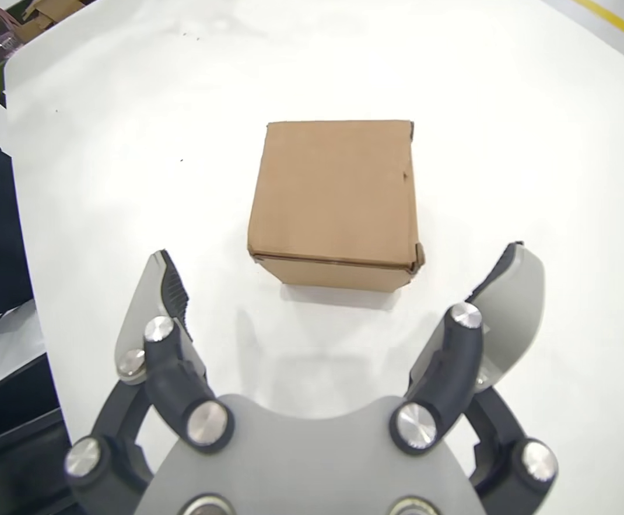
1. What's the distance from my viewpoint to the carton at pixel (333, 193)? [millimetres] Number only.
132
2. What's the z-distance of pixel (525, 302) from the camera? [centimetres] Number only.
7.6
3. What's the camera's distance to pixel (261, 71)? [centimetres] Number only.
27.8
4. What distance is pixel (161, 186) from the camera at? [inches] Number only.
10.1
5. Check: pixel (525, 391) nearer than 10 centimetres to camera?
No.
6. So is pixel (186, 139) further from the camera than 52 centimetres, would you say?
No.
